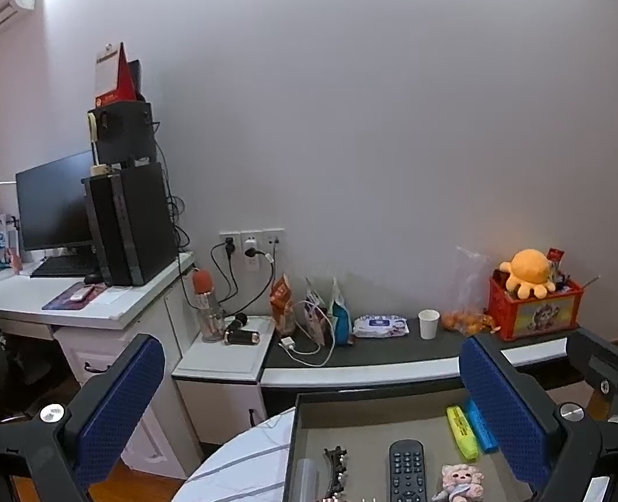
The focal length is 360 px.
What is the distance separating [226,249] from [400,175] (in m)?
0.684

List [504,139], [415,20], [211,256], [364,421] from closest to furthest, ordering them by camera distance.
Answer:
[364,421] → [415,20] → [504,139] → [211,256]

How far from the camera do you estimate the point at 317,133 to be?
45.76 inches

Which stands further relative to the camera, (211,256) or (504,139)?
(211,256)

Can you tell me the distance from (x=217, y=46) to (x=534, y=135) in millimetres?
1204

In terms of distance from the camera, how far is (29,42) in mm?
1121

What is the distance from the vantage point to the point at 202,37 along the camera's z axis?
109.1cm

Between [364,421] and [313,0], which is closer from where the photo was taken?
[364,421]

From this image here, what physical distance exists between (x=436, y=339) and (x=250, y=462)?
914mm

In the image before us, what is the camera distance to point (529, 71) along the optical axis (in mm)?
1002

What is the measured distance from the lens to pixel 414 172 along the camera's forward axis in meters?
1.165

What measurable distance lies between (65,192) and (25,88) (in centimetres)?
70.0

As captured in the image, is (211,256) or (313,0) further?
(211,256)

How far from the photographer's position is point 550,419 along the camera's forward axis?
64 millimetres

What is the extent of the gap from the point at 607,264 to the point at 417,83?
45.42 inches

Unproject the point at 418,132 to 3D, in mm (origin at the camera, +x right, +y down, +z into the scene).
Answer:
(371, -398, 1123)

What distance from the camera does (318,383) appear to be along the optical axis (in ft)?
3.404

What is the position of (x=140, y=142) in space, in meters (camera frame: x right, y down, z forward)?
(-0.563, -0.355, 1.059)

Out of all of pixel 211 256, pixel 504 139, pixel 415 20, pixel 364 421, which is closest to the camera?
pixel 364 421

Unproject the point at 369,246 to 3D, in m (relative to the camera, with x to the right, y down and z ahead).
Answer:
(0.215, -0.015, 1.261)

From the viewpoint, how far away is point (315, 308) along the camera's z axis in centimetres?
121.1

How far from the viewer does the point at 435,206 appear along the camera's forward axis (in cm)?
119.1

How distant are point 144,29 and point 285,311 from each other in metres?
1.230
